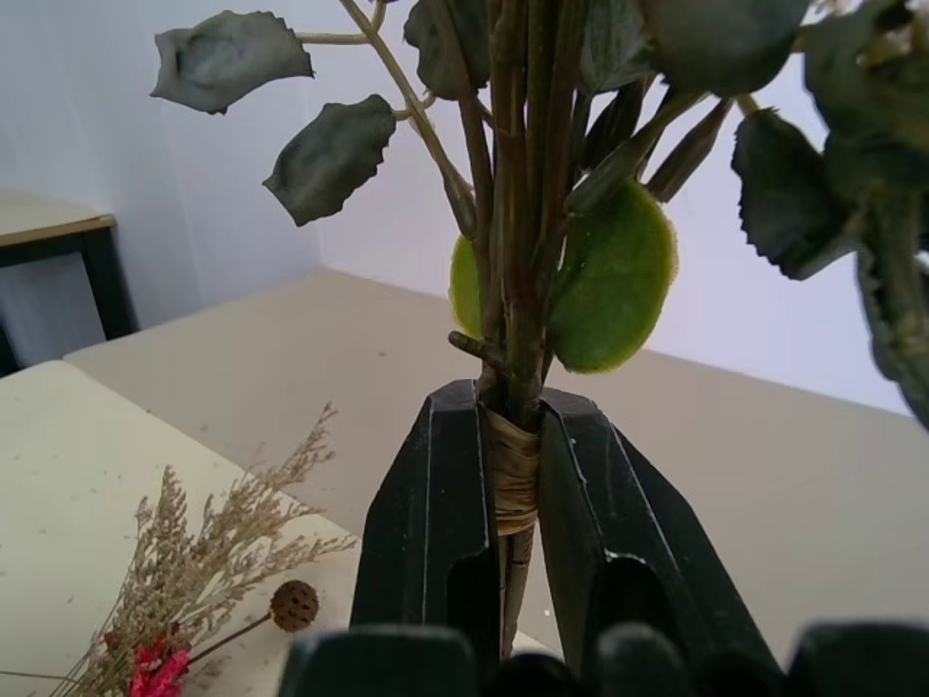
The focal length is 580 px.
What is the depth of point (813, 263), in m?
0.076
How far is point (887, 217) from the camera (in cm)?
6.6
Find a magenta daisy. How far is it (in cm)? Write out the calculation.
Location: (147, 671)
Edges: (137, 665), (183, 675)
Size in the image = sqrt((183 - 137)^2 + (675 - 665)^2) = 47 px
Real size ≈ 2.1 cm
Distance = focal length * real size / size in the image = 580 * 2.1 / 47 = 25.9 cm
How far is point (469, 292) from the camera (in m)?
0.101
